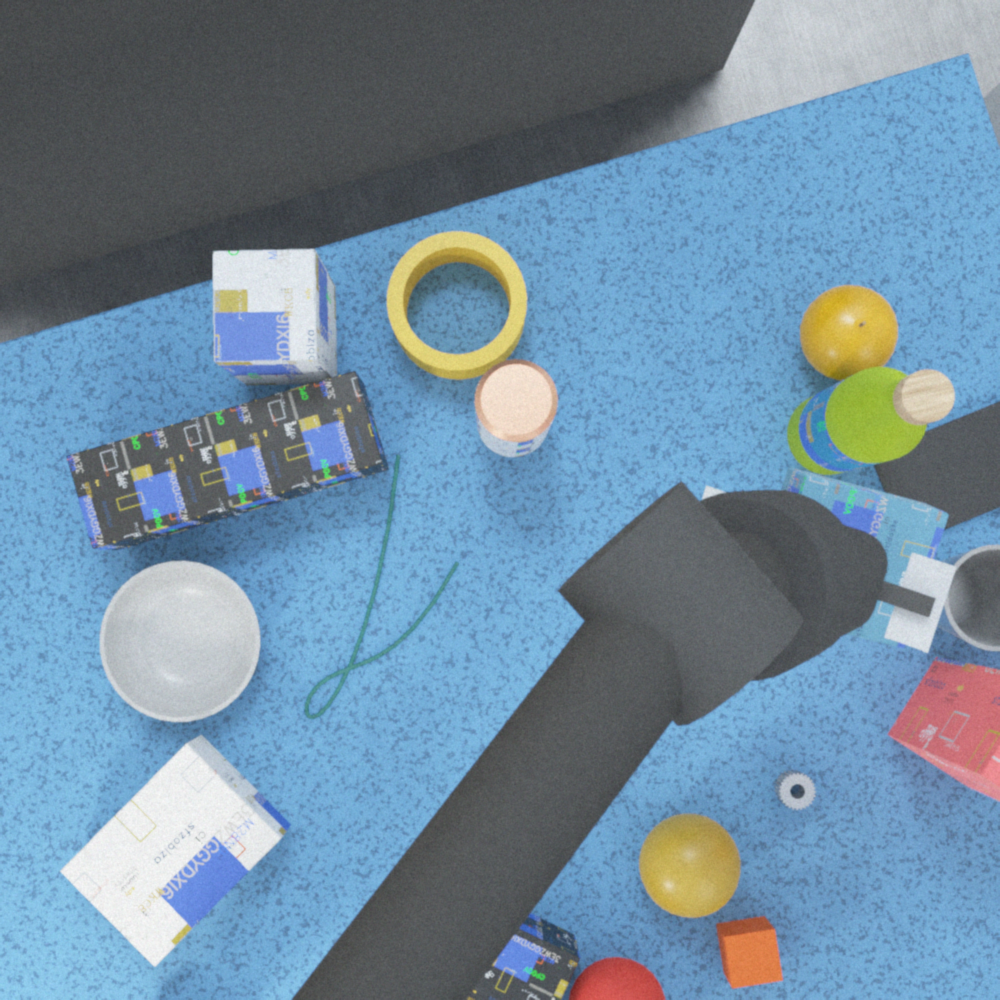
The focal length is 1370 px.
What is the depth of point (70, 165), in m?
1.39
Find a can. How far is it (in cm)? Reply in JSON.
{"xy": [515, 407], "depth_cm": 86.8}
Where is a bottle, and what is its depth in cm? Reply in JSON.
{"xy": [867, 419], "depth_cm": 83.4}
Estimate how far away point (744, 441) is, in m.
1.00
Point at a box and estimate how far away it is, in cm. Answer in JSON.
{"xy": [176, 849], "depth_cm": 93.6}
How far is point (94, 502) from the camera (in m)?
0.93
